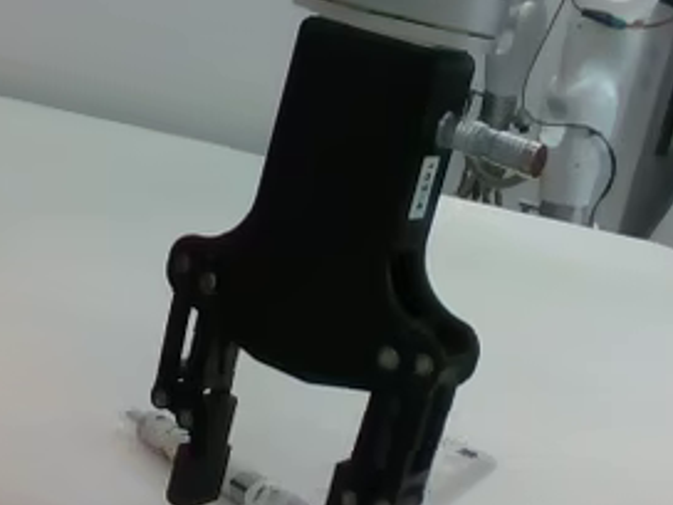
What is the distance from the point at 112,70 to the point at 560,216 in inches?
45.76

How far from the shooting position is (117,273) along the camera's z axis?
656 mm

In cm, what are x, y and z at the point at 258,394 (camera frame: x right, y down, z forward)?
(-2.9, 5.3, 57.2)

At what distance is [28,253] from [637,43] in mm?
1395

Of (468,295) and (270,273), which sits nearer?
(270,273)

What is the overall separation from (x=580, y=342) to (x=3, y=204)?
0.273 meters

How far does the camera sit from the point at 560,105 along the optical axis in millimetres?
1941

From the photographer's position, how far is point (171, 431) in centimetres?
50.8

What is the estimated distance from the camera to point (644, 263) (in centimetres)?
83.1

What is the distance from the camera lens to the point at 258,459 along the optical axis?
52.5cm

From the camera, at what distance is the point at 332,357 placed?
0.393 m

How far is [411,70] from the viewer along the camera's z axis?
1.215 ft

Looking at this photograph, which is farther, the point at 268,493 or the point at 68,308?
the point at 68,308

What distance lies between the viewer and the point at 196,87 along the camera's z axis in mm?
900

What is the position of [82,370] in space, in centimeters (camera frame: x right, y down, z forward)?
(-9.4, 4.4, 55.8)

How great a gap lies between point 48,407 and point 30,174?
0.253m

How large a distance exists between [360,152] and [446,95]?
25 mm

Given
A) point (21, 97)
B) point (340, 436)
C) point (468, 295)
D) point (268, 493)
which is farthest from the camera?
point (21, 97)

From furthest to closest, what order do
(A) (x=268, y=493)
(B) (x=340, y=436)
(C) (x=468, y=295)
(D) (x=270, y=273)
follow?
(C) (x=468, y=295)
(B) (x=340, y=436)
(A) (x=268, y=493)
(D) (x=270, y=273)

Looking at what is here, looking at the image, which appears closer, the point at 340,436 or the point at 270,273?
the point at 270,273

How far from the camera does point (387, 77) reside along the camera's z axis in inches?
14.66

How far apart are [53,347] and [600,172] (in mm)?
1461

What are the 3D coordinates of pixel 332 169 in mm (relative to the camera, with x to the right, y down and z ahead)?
(-1, -21, 382)
